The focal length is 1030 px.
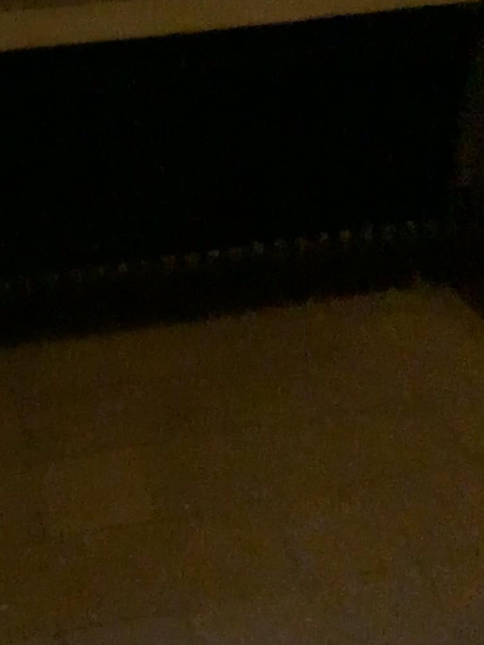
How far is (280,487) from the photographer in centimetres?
195

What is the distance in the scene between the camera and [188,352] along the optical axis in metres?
2.30

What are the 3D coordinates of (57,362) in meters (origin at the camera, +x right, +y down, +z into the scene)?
(-0.40, 0.09, 2.26)

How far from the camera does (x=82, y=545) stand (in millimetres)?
1819

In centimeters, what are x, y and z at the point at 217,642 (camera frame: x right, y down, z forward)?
(-4, 49, 166)

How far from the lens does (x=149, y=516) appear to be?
6.18 feet

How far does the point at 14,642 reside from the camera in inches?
64.9

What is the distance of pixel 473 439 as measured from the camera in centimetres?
207

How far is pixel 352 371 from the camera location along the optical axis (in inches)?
88.3

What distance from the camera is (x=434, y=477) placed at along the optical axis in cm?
198

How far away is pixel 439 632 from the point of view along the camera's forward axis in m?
1.69
